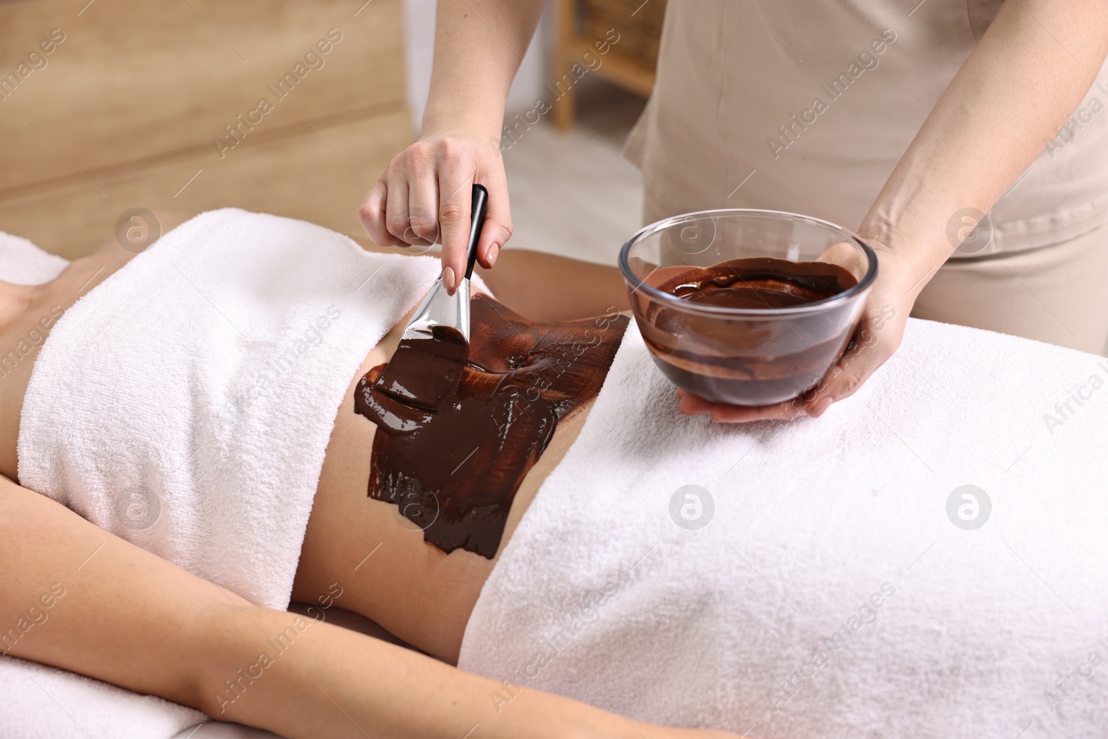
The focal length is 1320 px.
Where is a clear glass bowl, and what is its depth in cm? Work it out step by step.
Position in the image: (744, 332)
Endpoints: (629, 293), (859, 312)
Span in pixels = √((859 − 629)² + (312 − 293)²) = 231 px
Physical span ≈ 14.5 cm
Depth = focal length × physical span ÷ span in pixels = 1320 × 14.5 ÷ 231 = 82.9 cm
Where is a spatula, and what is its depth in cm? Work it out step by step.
Position in the image: (435, 334)
Endpoints: (411, 404), (487, 192)
Span in pixels = √((487 − 411)² + (404 − 192)²) = 225 px
Physical span ≈ 16.9 cm
Depth = focal length × physical span ÷ span in pixels = 1320 × 16.9 ÷ 225 = 99.1 cm
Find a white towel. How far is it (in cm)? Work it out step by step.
Position in the image: (212, 389)
Endpoints: (99, 526), (345, 236)
Span in pixels = √((345 − 99)² + (526 − 236)²) = 380 px
Physical span ≈ 27.9 cm
Depth = focal length × physical span ÷ span in pixels = 1320 × 27.9 ÷ 380 = 96.9 cm
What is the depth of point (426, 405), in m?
0.945
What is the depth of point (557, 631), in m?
0.854
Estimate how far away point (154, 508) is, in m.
0.951
